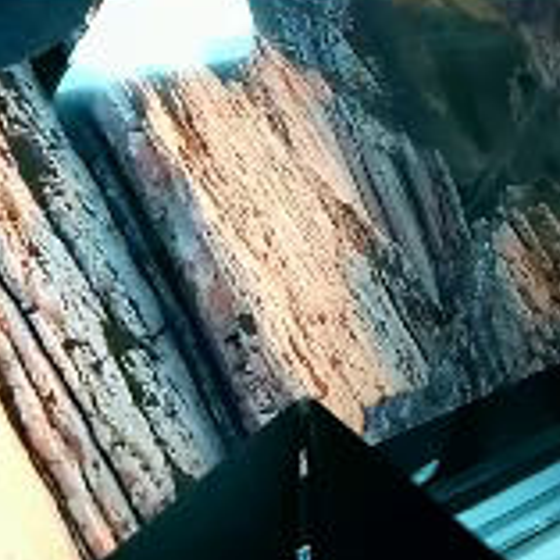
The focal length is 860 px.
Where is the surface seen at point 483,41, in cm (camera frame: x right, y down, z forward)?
(14.5, -17.0, 61.5)

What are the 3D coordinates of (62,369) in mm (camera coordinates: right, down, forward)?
(-119, 49, 468)

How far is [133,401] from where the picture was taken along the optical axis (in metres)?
0.480

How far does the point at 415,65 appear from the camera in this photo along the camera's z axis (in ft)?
1.930

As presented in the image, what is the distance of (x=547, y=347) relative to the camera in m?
0.599

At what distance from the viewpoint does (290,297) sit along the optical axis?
1.731ft

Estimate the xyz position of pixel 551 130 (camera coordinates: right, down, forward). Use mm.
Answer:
(197, -109, 627)

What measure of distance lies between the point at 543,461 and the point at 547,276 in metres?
0.130

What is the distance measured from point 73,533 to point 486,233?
0.333 meters

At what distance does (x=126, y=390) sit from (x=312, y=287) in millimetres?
132

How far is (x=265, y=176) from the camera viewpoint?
532 mm

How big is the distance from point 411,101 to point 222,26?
0.138 meters

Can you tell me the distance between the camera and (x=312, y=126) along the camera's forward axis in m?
0.550

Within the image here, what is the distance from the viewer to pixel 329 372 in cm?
53.1

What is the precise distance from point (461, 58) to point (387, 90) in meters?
0.069

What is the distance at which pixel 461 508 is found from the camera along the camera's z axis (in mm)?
555

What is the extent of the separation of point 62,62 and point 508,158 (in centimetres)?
31.0

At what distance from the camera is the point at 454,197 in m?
0.585
